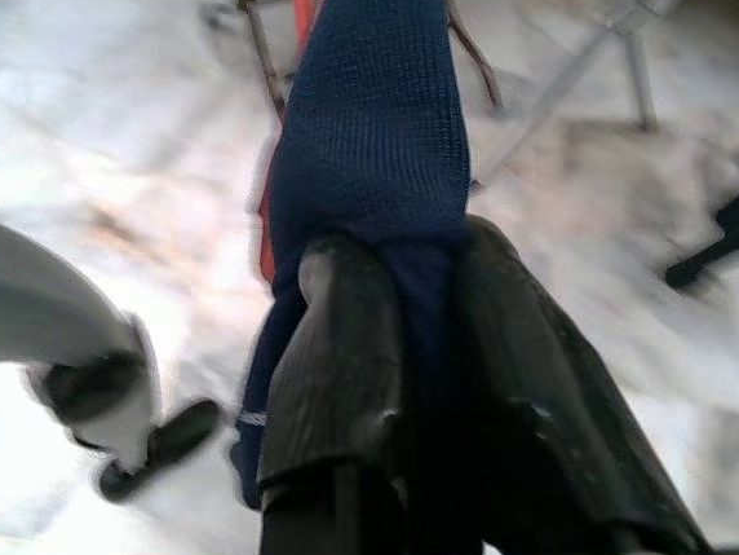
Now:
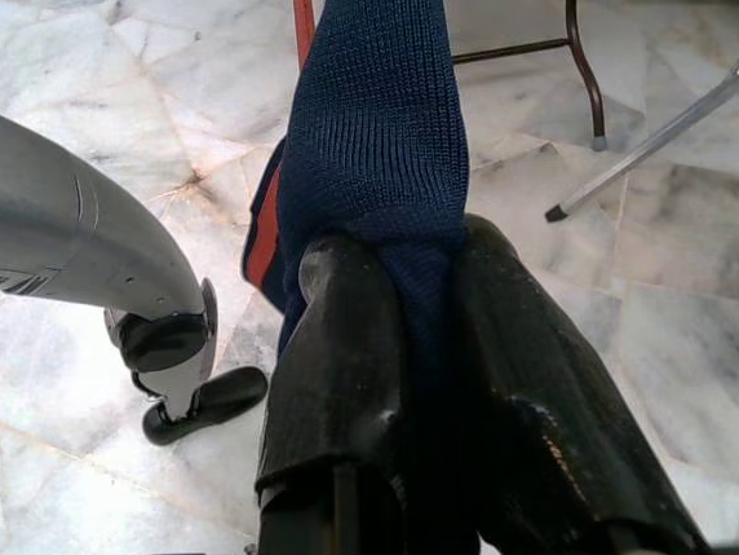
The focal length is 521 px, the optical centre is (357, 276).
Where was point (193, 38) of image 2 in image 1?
[77, 80]
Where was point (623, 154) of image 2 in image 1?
[521, 119]
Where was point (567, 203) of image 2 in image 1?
[482, 175]
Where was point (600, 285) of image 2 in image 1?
[527, 245]
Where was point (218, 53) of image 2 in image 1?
[106, 90]
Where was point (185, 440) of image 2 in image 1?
[146, 491]
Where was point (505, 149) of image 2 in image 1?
hidden
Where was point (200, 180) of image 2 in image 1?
[111, 220]
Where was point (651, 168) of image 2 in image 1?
[550, 128]
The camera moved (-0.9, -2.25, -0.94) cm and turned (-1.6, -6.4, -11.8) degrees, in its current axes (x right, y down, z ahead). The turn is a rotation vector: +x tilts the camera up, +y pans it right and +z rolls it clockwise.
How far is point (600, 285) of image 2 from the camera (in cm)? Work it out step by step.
Match in image 1: (527, 245)
Lens distortion: small
Without the rotation = (527, 245) rotated by (1.6, 6.4, 11.8) degrees = (598, 272)
Shift in y = 272 − 285 = -13 px
Pixels from centre = 272 − 276 = -4 px
Depth = (focal length × move down − pixels from centre × move ahead) / shift = (521 × (-2.25) − (-4) × (-0.94)) / (-13) = (-1172.25 − 3.76) / (-13) = -1176.01 / (-13) = 90.5 cm
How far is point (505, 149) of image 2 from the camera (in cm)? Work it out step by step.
Match in image 1: hidden, so can't triangulate
Depth by eye ≈ 107.0 cm
